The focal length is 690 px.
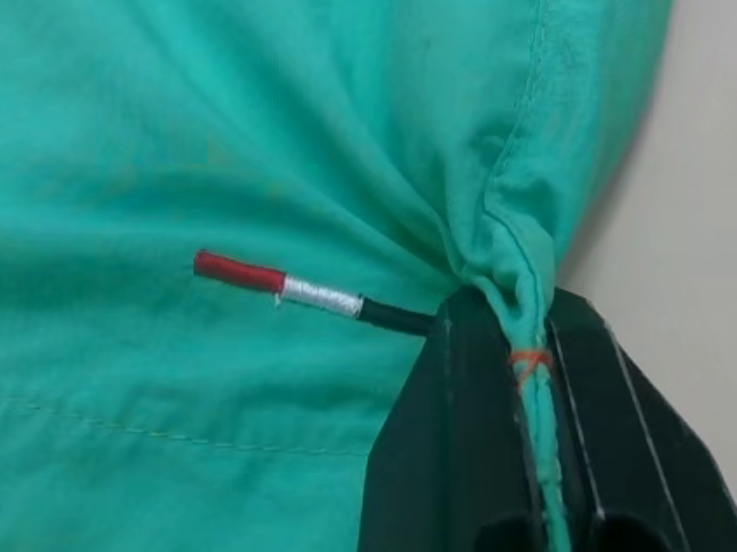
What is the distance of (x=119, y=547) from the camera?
3.56 inches

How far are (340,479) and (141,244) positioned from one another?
0.04 m

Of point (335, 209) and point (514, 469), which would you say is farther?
point (335, 209)

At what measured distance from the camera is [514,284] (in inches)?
3.23

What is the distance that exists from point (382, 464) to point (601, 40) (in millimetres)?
67

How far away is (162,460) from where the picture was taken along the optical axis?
0.308 feet

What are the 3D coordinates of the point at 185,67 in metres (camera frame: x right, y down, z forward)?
(-0.029, -0.033, 0.110)

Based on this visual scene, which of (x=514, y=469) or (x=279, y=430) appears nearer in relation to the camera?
(x=514, y=469)

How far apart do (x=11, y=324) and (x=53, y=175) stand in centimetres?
2.3

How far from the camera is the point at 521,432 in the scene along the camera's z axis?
0.07m

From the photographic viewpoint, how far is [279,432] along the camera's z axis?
0.310 ft

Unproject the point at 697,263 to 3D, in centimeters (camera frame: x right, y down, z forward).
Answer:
(4.9, -0.2, 9.8)

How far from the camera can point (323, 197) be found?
0.10m

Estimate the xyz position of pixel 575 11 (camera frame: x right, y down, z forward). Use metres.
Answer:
(0.029, -0.038, 0.094)

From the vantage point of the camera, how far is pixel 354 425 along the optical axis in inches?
3.70

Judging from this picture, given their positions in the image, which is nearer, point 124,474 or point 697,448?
point 697,448

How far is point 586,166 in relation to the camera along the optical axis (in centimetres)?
9.2

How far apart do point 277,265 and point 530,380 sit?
44 millimetres

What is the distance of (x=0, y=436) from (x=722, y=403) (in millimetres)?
98

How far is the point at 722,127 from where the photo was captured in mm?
104
